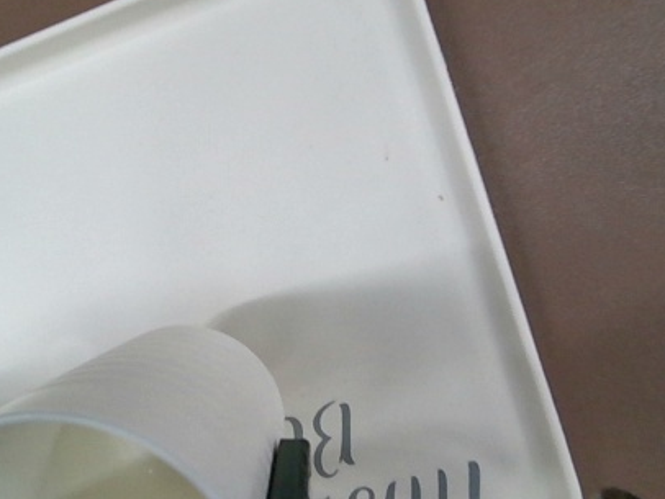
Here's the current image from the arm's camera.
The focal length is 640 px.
**Please tell me the depth of pixel (438, 123) as seen from the camera. [inches]**
8 inches

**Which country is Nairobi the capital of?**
Kenya

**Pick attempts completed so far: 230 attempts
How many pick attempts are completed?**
230 attempts

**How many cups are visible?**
There is one cup visible.

**From the camera's point of view, is pixel (436, 224) more than 3.3 inches away?**
Yep

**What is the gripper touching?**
A dark fingertip at the bottom edge seems to be touching the side of a white, cup-like object.

**How far away does the tray at pixel (195, 143) sit from the point where this was shot? [inches]**
8 inches

**Depth to pixel (159, 77), please. [inches]**
8 inches

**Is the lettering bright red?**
No, the lettering is dark grey.

